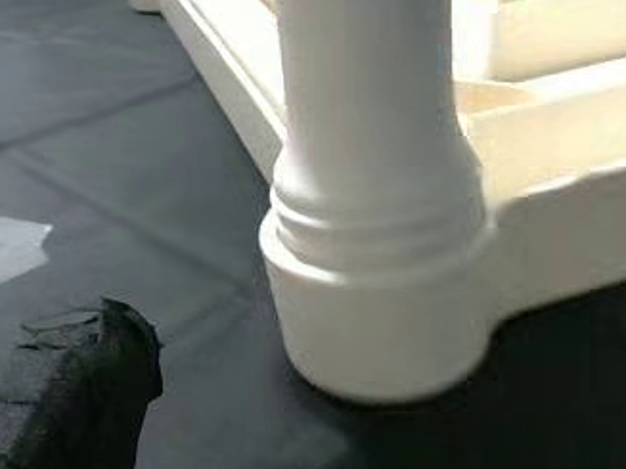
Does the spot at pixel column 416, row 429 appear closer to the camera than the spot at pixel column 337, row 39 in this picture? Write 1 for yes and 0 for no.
0

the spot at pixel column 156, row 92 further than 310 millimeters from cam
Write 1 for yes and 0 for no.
1

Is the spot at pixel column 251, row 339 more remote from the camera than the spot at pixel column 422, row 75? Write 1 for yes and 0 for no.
1

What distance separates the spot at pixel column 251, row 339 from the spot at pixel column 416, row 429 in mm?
roughly 56 millimeters

